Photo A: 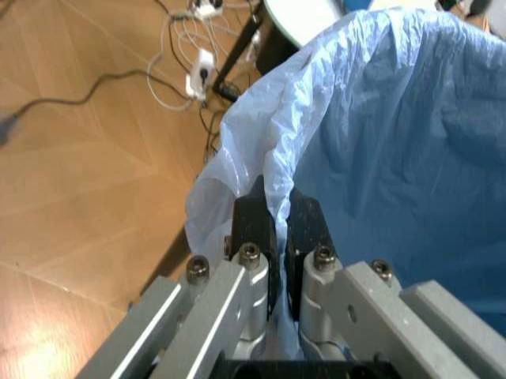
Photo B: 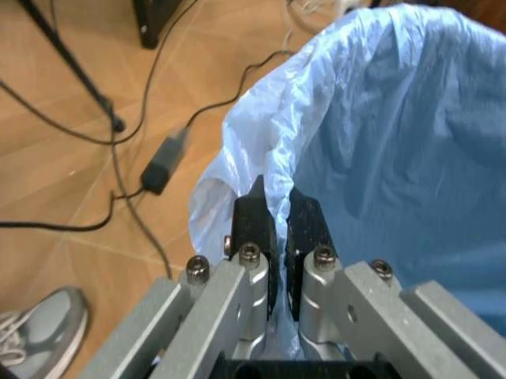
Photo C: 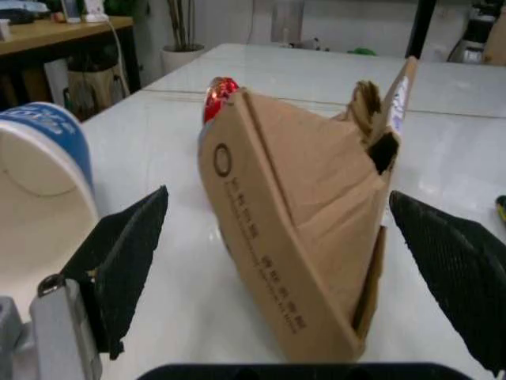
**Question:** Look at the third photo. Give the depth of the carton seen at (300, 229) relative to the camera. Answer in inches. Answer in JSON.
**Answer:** {"value_in": 3.9}

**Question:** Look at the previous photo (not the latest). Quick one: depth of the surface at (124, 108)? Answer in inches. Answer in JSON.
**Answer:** {"value_in": 31.4}

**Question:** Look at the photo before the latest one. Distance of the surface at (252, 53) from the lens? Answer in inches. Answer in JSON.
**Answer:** {"value_in": 38.7}

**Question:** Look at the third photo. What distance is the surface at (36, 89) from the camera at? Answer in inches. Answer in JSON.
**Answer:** {"value_in": 87.3}

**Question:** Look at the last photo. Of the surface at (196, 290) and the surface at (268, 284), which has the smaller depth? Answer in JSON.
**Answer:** {"value": "surface at (268, 284)"}

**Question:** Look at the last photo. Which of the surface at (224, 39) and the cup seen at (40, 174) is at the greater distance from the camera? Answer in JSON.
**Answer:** {"value": "surface at (224, 39)"}

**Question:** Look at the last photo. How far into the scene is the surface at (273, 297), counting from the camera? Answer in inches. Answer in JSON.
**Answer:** {"value_in": 4.3}

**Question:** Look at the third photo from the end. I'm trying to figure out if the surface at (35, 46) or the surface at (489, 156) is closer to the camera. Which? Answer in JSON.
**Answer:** {"value": "surface at (489, 156)"}

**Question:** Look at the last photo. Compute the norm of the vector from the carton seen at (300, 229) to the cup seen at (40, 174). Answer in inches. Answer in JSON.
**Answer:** {"value_in": 5.0}

